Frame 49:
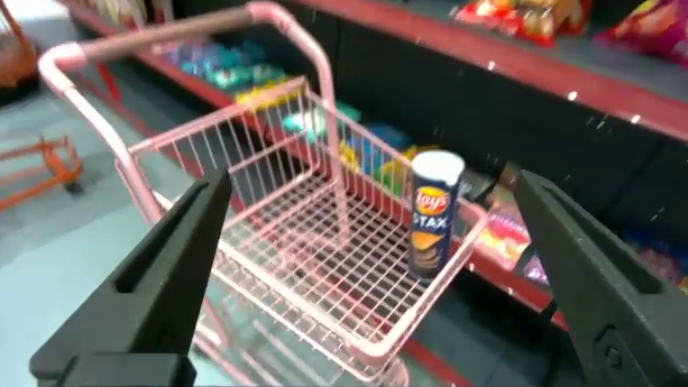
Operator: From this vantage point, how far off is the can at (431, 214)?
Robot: I'd say 0.512 m.
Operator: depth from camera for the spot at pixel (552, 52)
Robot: Looks like 0.550 m.
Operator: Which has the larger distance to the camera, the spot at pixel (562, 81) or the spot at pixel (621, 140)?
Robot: The spot at pixel (621, 140) is deeper.
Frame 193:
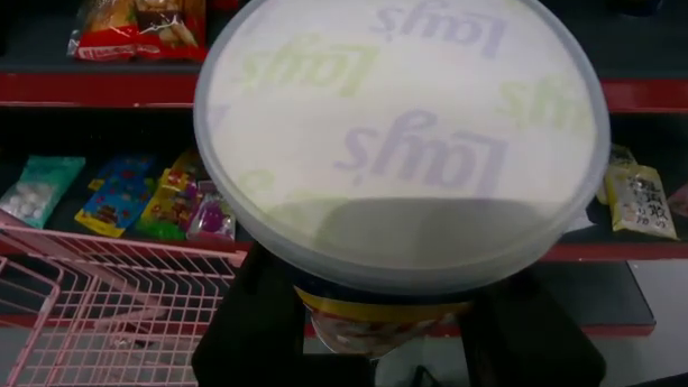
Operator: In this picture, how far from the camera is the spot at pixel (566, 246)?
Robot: Approximately 0.754 m.
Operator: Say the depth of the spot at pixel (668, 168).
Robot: The spot at pixel (668, 168) sits about 0.875 m away.
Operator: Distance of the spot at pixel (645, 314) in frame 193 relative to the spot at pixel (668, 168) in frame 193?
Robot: The distance is about 0.494 m.
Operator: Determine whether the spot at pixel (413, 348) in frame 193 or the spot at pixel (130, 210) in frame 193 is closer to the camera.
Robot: It looks like the spot at pixel (130, 210) in frame 193 is nearer.
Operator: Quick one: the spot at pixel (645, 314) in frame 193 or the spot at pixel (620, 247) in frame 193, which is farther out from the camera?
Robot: Farther: the spot at pixel (645, 314) in frame 193
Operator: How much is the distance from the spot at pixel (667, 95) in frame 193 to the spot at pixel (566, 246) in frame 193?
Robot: That's roughly 0.402 m.
